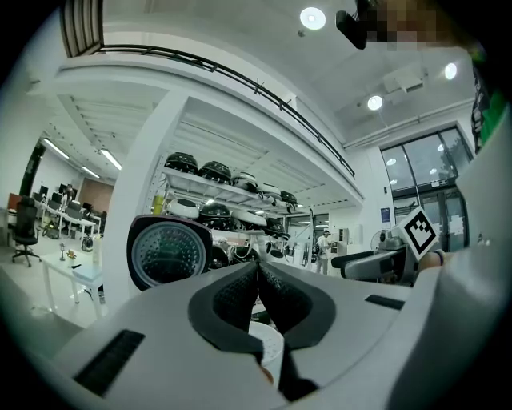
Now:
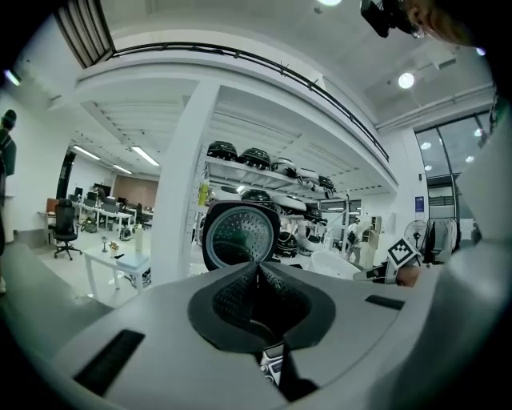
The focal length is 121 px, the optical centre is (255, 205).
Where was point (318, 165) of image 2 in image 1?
[284, 180]
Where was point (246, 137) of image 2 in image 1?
[213, 150]
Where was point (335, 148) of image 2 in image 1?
[300, 165]
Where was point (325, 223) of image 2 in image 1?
[287, 238]
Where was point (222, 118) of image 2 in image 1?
[192, 129]
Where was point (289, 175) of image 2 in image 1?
[249, 190]
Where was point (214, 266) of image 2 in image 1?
[143, 284]
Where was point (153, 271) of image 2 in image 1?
[105, 285]
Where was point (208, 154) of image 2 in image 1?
[166, 164]
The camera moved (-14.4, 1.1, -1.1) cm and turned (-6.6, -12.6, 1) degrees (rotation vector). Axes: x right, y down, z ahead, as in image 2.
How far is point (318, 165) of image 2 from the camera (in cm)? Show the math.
In image 1: (284, 180)
Lens distortion: too large to triangulate
Depth ≈ 291.9 cm
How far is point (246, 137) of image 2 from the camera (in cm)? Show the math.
In image 1: (213, 150)
Lens distortion: too large to triangulate
Depth ≈ 221.8 cm
